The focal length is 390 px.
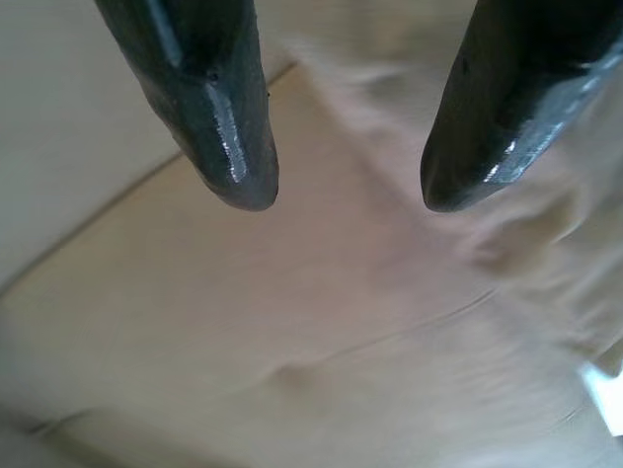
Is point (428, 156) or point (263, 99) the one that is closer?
point (263, 99)

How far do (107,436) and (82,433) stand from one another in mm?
60

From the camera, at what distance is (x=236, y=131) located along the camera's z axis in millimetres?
65

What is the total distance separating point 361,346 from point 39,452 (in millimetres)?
888

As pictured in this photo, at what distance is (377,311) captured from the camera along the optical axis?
1.338ft

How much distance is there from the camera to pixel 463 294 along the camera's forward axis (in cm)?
36.9

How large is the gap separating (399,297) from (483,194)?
317mm

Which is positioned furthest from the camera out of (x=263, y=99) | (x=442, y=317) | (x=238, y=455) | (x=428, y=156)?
(x=238, y=455)

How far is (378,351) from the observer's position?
45.3 centimetres

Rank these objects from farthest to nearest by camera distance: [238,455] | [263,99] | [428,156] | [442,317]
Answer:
[238,455] → [442,317] → [428,156] → [263,99]

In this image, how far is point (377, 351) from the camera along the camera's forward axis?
45.3 cm

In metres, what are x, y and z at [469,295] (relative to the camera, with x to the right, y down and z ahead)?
(0.148, 0.058, 0.369)

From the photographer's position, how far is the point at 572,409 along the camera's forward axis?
0.513m

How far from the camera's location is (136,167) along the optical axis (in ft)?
1.188

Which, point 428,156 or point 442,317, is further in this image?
point 442,317

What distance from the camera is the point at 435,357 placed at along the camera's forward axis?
0.446 m

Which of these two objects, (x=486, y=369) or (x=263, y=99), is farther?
(x=486, y=369)

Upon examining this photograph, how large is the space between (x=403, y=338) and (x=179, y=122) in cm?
40.9

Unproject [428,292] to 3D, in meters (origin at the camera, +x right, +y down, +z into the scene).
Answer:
(0.112, 0.056, 0.377)

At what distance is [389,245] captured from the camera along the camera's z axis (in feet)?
1.131

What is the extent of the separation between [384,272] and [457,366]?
175 mm

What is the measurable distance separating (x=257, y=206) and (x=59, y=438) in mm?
1104

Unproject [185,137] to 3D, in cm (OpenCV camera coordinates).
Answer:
(-2.1, -1.6, 6.5)
